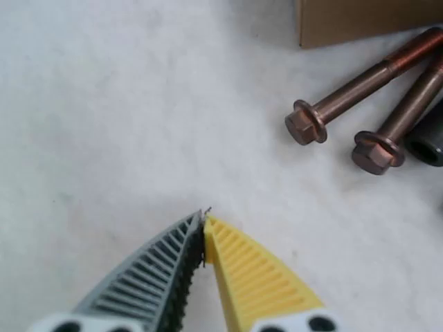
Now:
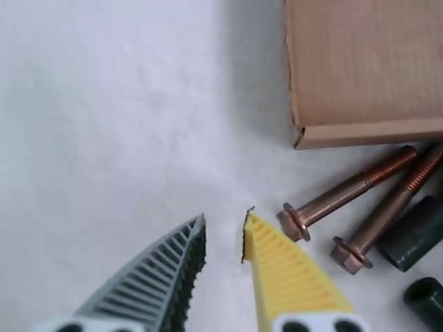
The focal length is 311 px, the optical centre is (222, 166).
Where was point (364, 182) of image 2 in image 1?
[386, 70]
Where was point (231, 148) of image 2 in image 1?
[233, 59]
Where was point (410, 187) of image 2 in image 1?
[442, 69]
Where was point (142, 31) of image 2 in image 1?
out of view
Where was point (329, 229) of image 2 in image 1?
[350, 135]
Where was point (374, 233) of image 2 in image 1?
[403, 122]
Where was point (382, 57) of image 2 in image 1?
out of view
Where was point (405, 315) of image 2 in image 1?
out of view
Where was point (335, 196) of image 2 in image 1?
[354, 87]
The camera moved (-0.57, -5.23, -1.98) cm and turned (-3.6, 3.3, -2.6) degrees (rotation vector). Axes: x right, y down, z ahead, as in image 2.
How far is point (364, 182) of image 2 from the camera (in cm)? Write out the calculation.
Match in image 1: (386, 70)
Lens distortion: small
With the camera's turn undone = (386, 70) rotated by (3.6, -3.3, 2.6) degrees = (371, 58)
Disparity in y = 58 - 182 = -124 px
Pixels from centre = 58 - 166 = -108 px
Depth = (focal length * move down - pixels from centre * move ahead) / disparity = (311 * (-5.23) - (-108) * (-1.98)) / (-124) = (-1626.53 - 213.84) / (-124) = -1840.37 / (-124) = 14.8 cm
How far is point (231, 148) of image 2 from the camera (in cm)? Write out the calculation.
Match in image 1: (233, 59)
Lens distortion: small
With the camera's turn undone = (233, 59) rotated by (3.6, -3.3, 2.6) degrees = (221, 37)
Disparity in y = 37 - 148 = -111 px
Pixels from centre = 37 - 166 = -129 px
Depth = (focal length * move down - pixels from centre * move ahead) / disparity = (311 * (-5.23) - (-129) * (-1.98)) / (-111) = (-1626.53 - 255.42) / (-111) = -1881.95 / (-111) = 17.0 cm
